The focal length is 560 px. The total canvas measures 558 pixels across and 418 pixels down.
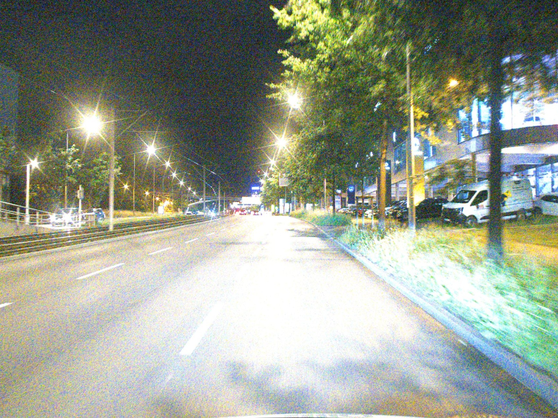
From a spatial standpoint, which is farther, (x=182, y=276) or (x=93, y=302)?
(x=182, y=276)

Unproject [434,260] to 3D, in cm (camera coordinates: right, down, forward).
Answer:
(289, 91, 1041)

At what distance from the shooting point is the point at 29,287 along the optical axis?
33.8 ft

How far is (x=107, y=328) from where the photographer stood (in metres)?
7.03

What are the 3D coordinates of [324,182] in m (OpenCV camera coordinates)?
(4.57, -2.50, 55.96)

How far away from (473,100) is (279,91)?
1132cm

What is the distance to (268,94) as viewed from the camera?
23.1 meters

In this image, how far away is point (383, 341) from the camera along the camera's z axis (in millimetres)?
6457

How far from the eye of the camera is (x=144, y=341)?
20.8ft

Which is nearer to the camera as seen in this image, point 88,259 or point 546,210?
point 88,259

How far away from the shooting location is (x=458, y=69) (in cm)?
1176

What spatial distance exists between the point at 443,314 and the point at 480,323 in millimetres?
1129

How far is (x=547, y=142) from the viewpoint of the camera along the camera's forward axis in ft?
138

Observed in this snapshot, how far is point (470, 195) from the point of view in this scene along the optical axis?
32432 millimetres

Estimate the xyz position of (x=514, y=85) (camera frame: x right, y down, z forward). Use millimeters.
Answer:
(5149, -2579, 12092)

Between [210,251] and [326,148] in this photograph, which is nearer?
[210,251]

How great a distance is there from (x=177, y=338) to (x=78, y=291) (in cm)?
410

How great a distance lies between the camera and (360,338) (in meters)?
6.55

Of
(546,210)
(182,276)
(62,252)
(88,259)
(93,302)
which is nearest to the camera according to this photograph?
(93,302)

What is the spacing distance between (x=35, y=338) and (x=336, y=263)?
9566mm

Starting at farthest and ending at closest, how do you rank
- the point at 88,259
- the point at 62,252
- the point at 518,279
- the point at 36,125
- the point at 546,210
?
the point at 36,125 > the point at 546,210 > the point at 62,252 > the point at 88,259 > the point at 518,279

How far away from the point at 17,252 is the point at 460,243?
1327cm

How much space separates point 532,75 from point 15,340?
10902mm
